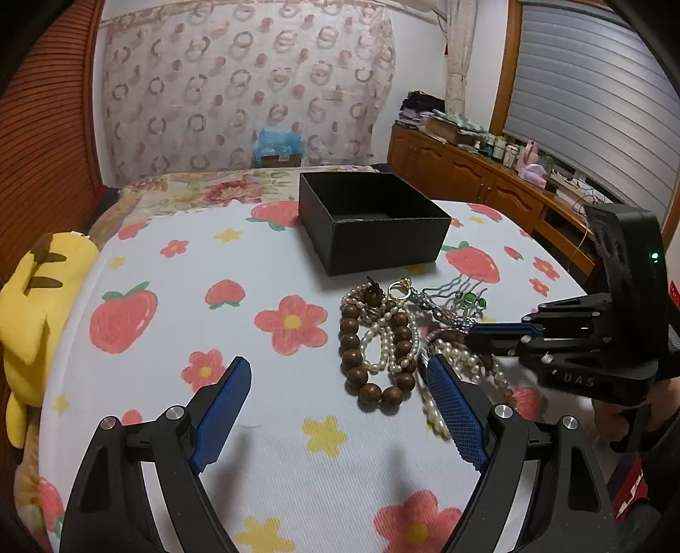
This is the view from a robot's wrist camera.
Along the camera's viewing axis, the point at (x=382, y=420) is 14.8cm out.
The camera is separated from the point at (x=255, y=420) by 13.8cm.
Seen from the camera, the point at (x=173, y=169) lies at a depth of 158.1cm.
The estimated depth of the point at (x=386, y=451) from the camera is 13.3cm.
The range from the camera to the point at (x=552, y=223) is 98.9cm.
